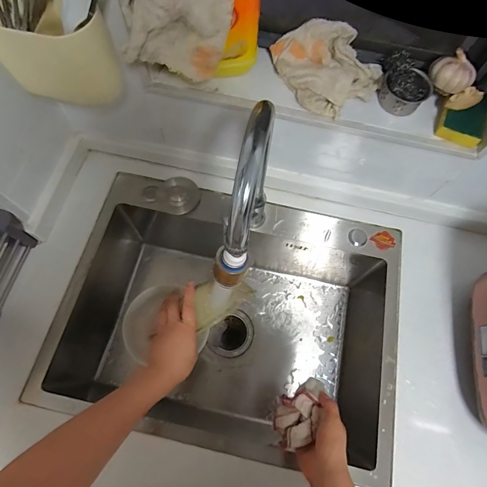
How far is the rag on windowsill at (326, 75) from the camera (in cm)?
50.3
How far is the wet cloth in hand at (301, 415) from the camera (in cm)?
48.7
